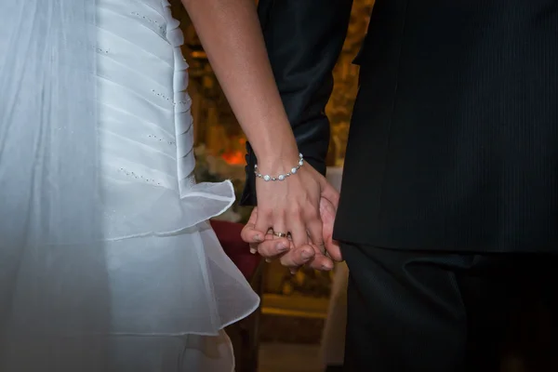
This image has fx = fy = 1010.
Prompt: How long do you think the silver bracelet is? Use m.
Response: ~0.06 metres.

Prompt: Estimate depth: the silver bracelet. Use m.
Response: ~1.24 metres.

